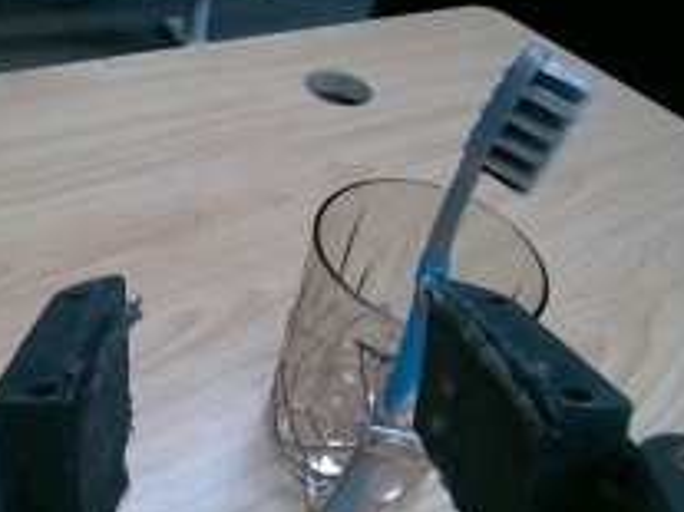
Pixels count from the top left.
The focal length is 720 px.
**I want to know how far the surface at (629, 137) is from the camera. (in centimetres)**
57.3 centimetres.

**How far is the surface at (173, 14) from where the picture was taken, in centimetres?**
195.0 centimetres.

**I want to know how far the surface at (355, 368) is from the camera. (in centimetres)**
22.7 centimetres.

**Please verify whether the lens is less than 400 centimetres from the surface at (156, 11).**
Yes.

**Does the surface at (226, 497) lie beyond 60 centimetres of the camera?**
No.

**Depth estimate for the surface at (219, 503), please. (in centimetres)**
26.0 centimetres.

